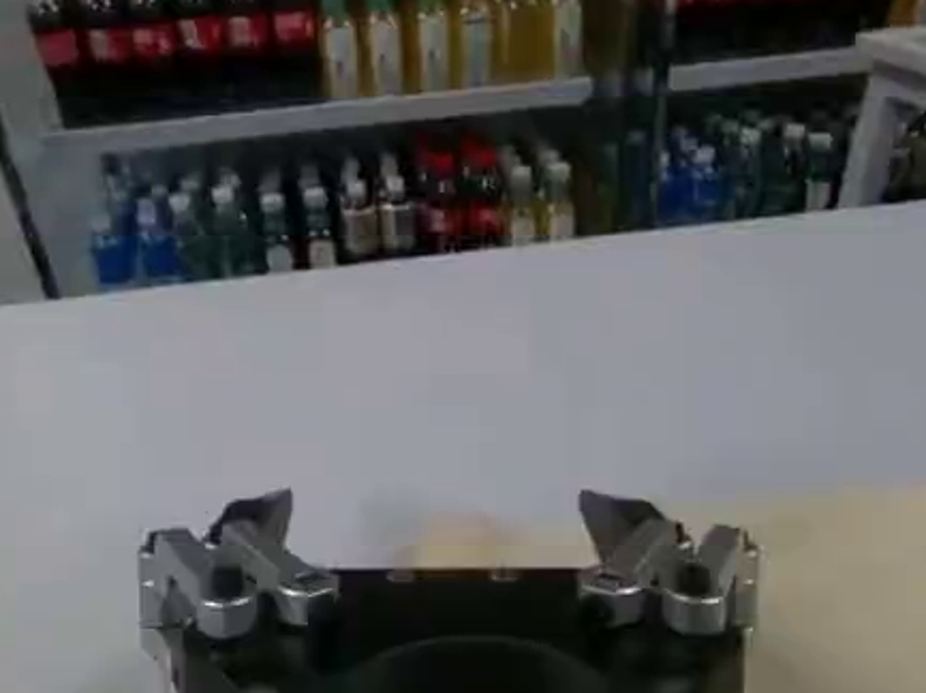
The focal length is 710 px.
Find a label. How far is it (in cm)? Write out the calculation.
Location: (338, 43)
Endpoints: (337, 27), (343, 97)
Apparent span = √((343 − 337)² + (97 − 27)²) = 70 px
Real span ≈ 10.5 cm
Depth = focal length × real span ÷ apparent span = 710 × 10.5 ÷ 70 = 106.5 cm
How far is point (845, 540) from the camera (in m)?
0.24
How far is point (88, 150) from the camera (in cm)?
112.7
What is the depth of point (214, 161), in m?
1.35
